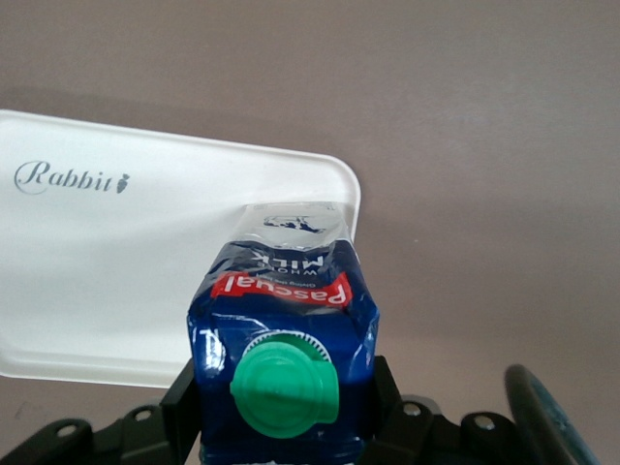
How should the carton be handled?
Hold it upright by its sides with a gentle, steady grip so that it isn't crushed or spilled.
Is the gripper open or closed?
Partly open, around the carton
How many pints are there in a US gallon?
Eight pints
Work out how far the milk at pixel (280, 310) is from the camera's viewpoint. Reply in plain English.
Measured from the camera, the milk at pixel (280, 310) is 5.1 inches away.
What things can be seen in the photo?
A blue carton with a green cap, a white tray, black gripper fingers and part of a dark curved object are on or above a plain brownish surface.
